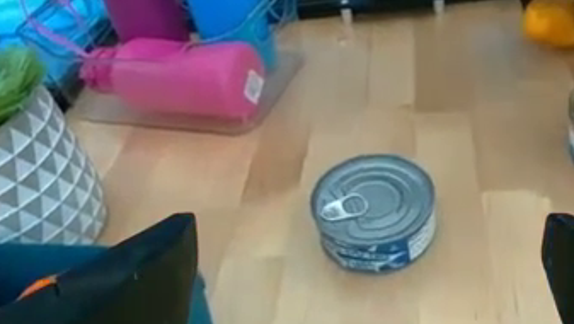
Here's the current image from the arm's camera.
From the camera's viewpoint, would 'go right of the yellow fruit near (552, 9)' be a good hint for finding the pink bottle near (169, 77)?
=> no
In top-left-origin pixel coordinates, would checking whether the y of the pink bottle near (169, 77) exceeds the y of the yellow fruit near (552, 9) return true?
=> yes
If objects are stored in an array ordered by image column, with index 0 at the left, which gets the last index: the pink bottle near (169, 77) or the yellow fruit near (552, 9)?
=> the yellow fruit
Which is safer from a crop that removes the bottom part of the photo, the yellow fruit near (552, 9) or the pink bottle near (169, 77)?
=> the yellow fruit
